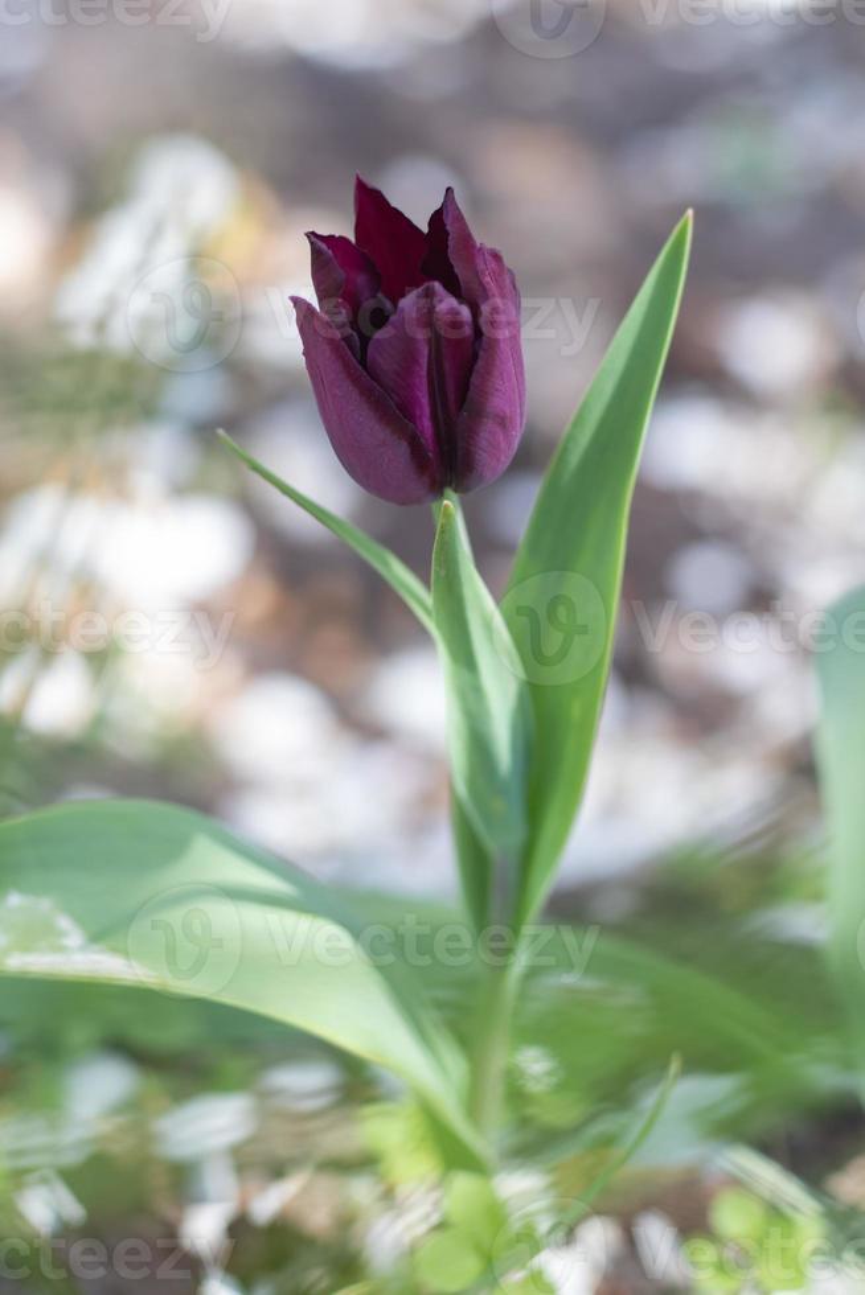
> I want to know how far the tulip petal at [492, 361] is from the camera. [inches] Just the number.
13.6
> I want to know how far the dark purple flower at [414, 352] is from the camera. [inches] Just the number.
13.5
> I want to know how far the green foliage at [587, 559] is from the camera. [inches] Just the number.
15.2
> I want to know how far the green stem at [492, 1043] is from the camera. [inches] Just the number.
16.8
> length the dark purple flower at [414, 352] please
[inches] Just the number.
2.1
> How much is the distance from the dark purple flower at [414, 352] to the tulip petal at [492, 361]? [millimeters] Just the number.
14
